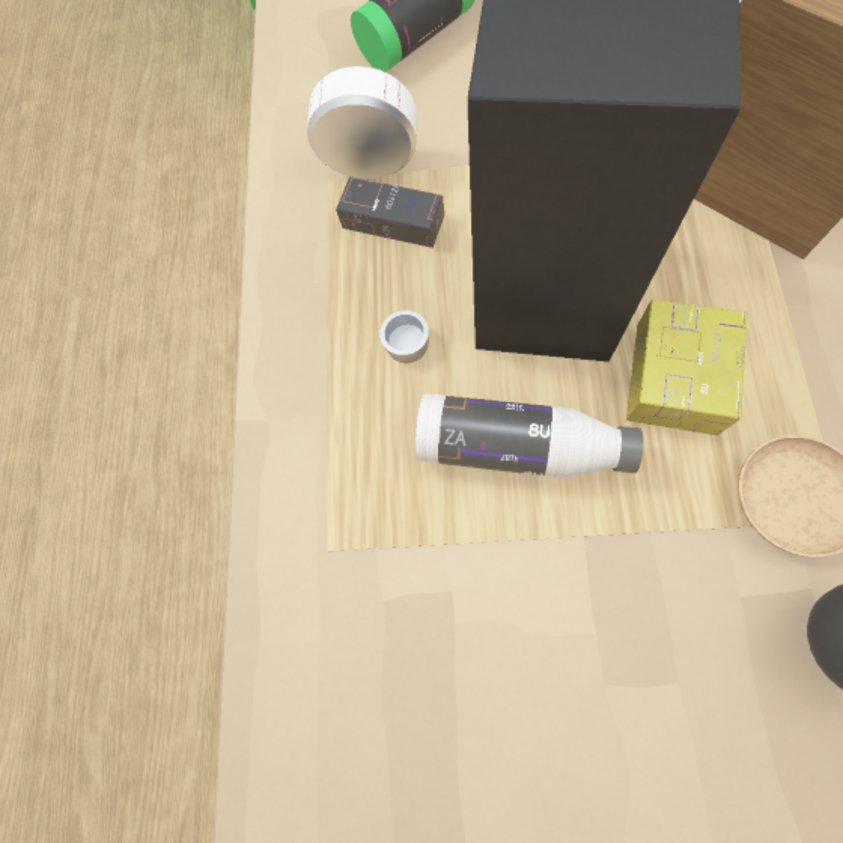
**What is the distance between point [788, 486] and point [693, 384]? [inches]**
~3.7 inches

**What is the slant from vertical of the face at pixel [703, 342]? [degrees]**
~90 degrees

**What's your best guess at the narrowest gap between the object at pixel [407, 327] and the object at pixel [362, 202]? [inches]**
~2.7 inches

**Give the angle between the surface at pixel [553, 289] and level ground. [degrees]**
~90 degrees

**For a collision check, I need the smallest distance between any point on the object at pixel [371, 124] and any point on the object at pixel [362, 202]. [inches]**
~0.6 inches

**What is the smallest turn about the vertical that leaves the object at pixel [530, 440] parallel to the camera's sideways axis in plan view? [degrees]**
~8 degrees

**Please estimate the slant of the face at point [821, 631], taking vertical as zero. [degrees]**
~8 degrees

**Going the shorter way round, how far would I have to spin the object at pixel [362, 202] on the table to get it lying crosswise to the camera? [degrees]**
~18 degrees

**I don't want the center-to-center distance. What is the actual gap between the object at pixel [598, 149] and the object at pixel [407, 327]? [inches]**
~1.3 inches

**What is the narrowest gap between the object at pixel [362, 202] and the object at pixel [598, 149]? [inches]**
~1.6 inches

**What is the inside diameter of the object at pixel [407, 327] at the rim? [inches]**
~1.2 inches

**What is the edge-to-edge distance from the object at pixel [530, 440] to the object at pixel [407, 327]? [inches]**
~1.4 inches

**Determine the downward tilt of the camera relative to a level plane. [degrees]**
~72 degrees

